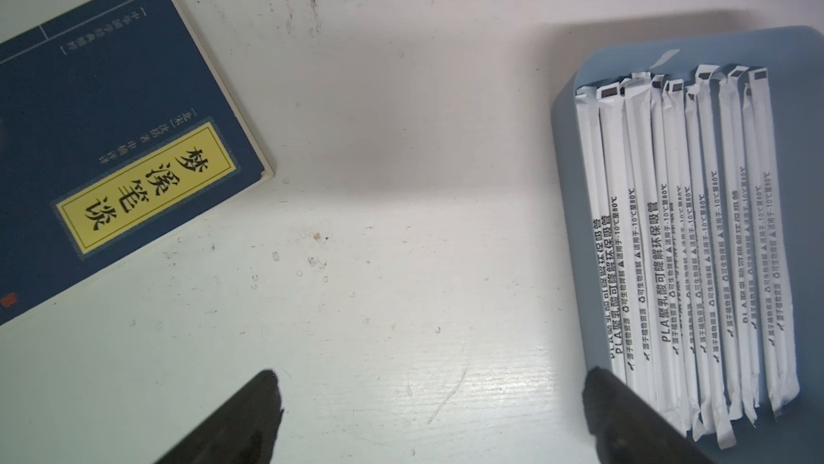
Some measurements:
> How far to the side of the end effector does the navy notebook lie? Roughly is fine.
left 0.18 meters
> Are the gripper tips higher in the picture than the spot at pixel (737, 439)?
yes
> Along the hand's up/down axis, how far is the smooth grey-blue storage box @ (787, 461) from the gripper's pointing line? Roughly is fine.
down 0.15 meters
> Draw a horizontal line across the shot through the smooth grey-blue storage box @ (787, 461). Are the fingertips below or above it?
above
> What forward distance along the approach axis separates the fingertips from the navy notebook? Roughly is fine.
0.11 meters
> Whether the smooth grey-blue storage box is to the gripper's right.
yes
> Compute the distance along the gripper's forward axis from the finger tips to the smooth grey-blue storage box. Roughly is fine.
0.05 meters
